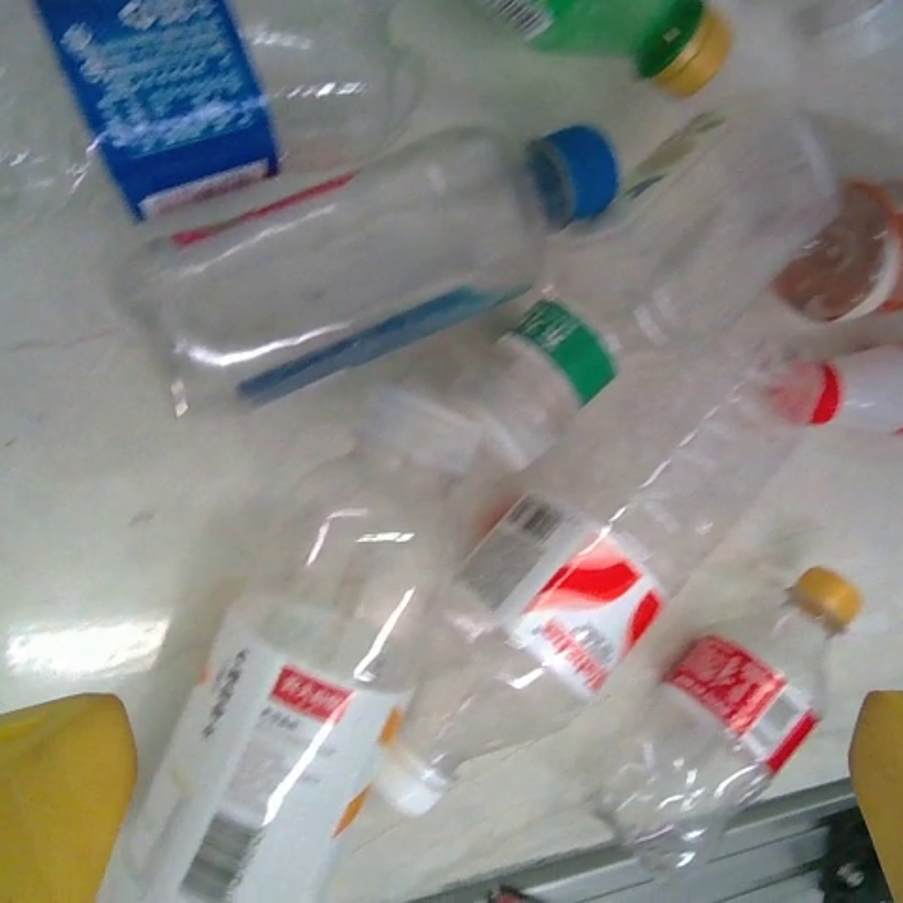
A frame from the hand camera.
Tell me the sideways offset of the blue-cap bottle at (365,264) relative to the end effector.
left by 3.5 cm
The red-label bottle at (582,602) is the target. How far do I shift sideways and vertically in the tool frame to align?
right by 3.3 cm / down by 8.5 cm
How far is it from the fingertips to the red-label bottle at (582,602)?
16.5 cm
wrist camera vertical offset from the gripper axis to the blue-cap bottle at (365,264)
up by 2.8 cm
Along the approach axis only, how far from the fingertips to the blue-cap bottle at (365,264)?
14.6 cm
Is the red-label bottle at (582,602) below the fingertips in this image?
no
